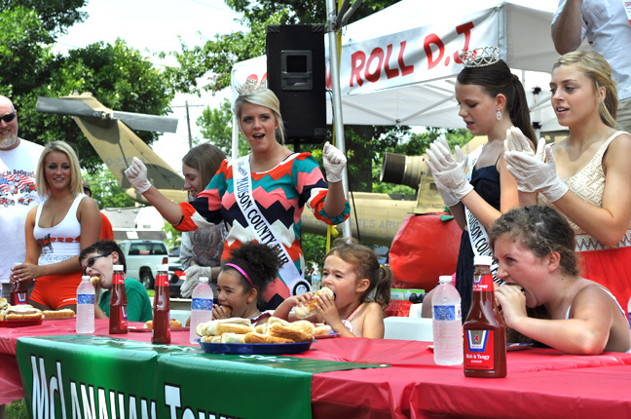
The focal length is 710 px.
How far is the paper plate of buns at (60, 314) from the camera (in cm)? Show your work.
Edge pixels: (43, 315), (75, 313)
Real span ~ 17.1 cm
Span in the image = sqrt((75 - 43)**2 + (315 - 313)**2) = 32 px
Depth = focal length * real span / span in the image = 710 * 17.1 / 32 = 379.4 cm
